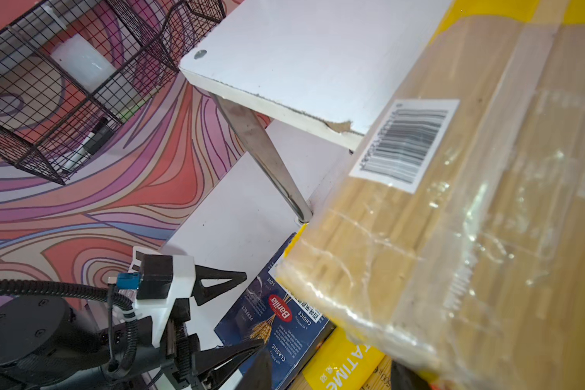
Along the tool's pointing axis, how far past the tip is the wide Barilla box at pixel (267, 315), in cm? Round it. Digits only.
23
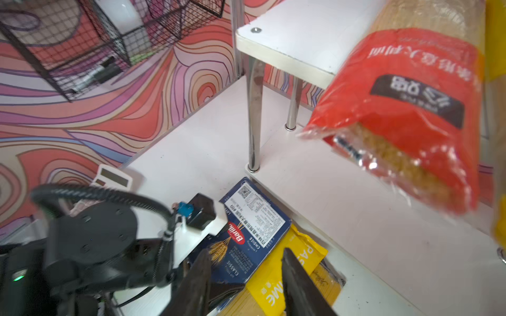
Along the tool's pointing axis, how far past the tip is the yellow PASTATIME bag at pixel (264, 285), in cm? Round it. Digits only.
14
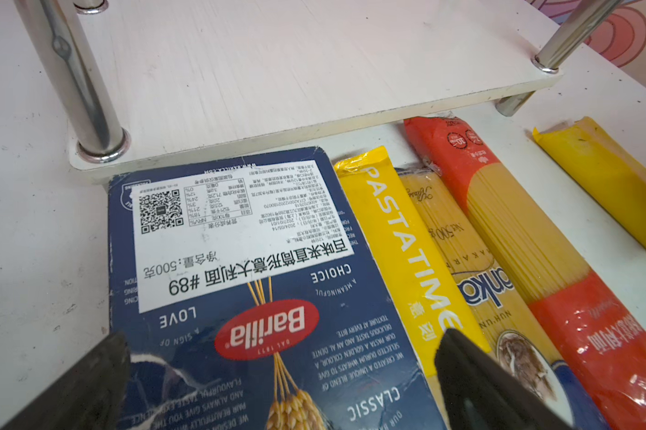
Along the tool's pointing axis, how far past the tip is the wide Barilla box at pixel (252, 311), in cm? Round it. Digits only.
5
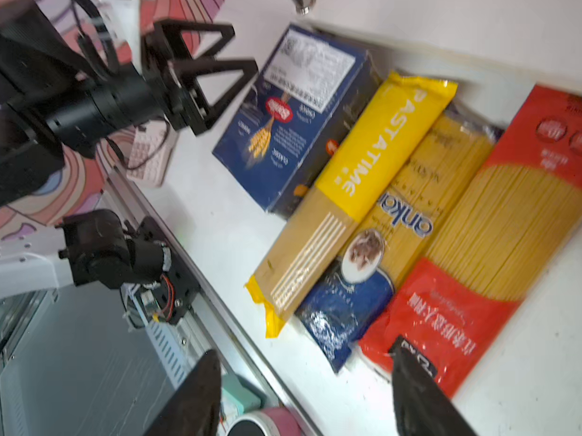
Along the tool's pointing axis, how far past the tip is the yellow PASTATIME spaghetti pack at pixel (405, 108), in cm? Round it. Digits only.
28
